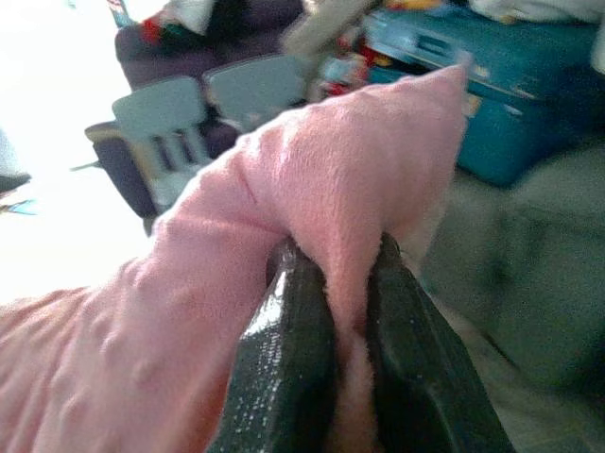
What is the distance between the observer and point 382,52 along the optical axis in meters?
0.988

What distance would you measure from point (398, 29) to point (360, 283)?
0.986 meters

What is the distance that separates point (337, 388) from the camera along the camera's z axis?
62mm

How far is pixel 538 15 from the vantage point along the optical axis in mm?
684

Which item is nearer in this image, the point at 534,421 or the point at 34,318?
the point at 34,318

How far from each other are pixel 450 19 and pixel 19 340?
0.903 meters

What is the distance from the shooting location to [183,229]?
0.111m

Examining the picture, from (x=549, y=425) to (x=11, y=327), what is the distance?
0.980 m

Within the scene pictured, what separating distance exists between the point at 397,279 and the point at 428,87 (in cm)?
9.9

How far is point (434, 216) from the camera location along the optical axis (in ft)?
0.406

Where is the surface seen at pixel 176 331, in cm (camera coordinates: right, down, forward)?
(-3.2, 2.7, 9.7)

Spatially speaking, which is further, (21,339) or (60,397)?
(21,339)

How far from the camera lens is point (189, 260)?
106mm

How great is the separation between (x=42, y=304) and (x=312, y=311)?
0.173 meters

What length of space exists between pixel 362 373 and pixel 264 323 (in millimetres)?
18

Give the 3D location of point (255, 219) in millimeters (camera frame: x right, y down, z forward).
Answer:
(-13, -1, 103)

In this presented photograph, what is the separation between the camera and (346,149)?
0.084 metres

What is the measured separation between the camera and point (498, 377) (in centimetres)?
86.5

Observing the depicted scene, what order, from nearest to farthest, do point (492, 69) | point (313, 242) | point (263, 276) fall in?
point (313, 242) → point (263, 276) → point (492, 69)

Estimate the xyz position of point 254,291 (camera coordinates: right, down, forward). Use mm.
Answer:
(-13, 17, 98)

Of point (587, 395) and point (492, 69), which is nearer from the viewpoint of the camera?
point (492, 69)

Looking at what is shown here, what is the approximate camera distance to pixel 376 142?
0.305 ft

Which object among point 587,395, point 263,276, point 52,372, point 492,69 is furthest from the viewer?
point 587,395
